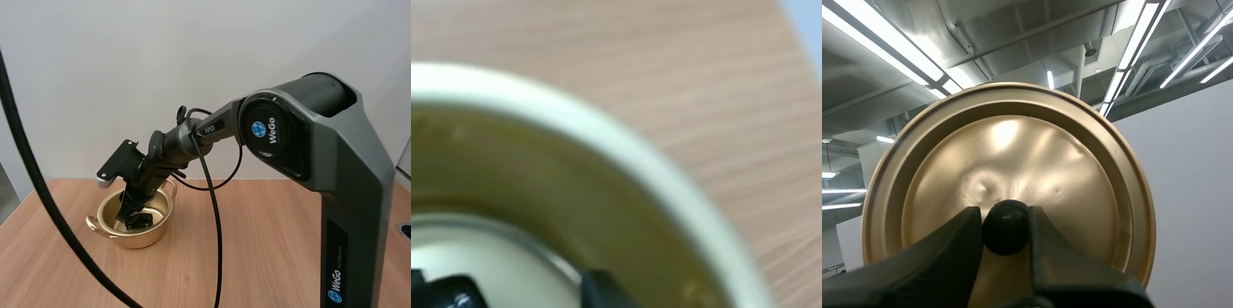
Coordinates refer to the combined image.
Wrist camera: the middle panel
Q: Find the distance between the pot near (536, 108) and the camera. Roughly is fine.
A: 128 mm.
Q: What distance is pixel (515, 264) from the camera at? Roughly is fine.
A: 179 mm.
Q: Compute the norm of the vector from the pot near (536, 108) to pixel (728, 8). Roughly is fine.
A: 152 mm.
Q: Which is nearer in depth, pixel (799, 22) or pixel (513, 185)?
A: Pixel (513, 185).
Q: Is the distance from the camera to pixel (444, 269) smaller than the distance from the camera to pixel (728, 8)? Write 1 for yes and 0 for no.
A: 1
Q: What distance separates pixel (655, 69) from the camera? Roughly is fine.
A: 226 mm.
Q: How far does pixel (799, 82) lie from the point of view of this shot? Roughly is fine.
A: 245 mm.
